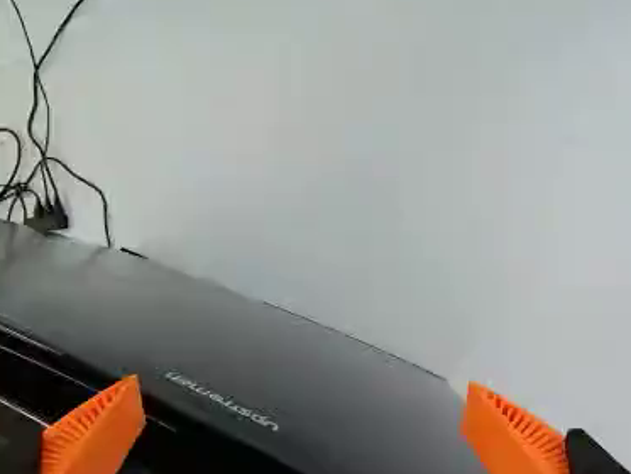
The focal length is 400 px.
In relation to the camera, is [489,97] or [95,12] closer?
[489,97]

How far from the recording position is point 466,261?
2.985ft

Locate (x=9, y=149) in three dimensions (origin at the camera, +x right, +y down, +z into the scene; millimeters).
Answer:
(-893, -249, 1210)

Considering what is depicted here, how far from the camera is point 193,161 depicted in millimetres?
1091

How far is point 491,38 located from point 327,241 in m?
0.59

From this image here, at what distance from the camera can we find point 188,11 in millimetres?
1179

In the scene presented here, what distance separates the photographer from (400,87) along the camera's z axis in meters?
1.03

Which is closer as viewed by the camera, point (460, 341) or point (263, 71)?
point (460, 341)

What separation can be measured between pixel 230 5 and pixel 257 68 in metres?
0.19

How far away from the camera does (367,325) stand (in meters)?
0.91

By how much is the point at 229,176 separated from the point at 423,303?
1.881ft

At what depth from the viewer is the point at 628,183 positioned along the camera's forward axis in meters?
0.89

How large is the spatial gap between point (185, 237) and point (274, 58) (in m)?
0.51

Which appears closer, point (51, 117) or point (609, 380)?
point (609, 380)

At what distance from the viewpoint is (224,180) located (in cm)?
106.4

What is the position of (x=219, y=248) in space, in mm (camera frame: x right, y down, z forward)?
(-244, 31, 1030)

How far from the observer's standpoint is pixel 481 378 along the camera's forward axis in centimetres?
85.0

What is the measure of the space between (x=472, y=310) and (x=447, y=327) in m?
0.07

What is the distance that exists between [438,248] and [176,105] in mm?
770

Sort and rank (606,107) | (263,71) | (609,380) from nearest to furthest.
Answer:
(609,380), (606,107), (263,71)

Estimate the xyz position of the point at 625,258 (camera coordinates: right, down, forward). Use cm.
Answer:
(64.5, 4.7, 85.7)

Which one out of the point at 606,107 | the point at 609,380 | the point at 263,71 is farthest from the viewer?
the point at 263,71

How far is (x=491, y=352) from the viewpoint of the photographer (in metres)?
0.86
